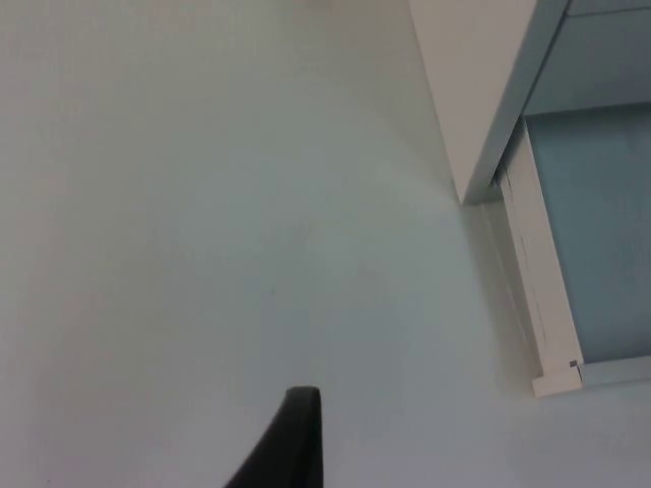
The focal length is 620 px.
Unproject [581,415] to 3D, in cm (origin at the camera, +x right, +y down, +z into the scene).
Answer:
(15.7, 10.0, 39.2)

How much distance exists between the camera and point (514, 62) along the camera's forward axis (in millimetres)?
322

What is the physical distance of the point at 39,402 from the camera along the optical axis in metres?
0.396

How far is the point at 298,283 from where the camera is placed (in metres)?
0.432

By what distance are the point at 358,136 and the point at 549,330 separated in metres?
0.206

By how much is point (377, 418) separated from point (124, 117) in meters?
0.303

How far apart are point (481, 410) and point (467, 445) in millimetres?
24

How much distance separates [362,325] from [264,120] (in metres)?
0.186

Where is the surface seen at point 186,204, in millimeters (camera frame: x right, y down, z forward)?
(-105, -37, 460)

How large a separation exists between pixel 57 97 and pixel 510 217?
1.193 feet

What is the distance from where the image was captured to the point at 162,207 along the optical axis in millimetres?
458

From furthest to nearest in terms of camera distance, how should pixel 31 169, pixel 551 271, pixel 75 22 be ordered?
1. pixel 75 22
2. pixel 31 169
3. pixel 551 271

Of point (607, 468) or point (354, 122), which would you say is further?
point (354, 122)

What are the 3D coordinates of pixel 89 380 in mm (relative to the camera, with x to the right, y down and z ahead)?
(-154, 80, 402)

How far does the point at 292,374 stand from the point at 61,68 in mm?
323

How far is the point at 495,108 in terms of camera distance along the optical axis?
1.174 feet

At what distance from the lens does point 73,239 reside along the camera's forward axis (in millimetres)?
447

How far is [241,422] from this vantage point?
0.390 metres

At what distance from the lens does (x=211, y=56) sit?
52.3 cm

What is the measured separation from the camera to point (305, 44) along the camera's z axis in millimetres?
528

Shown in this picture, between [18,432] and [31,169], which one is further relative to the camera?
[31,169]

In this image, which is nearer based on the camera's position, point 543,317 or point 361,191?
point 543,317

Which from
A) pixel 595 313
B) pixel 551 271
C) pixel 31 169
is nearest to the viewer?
pixel 551 271
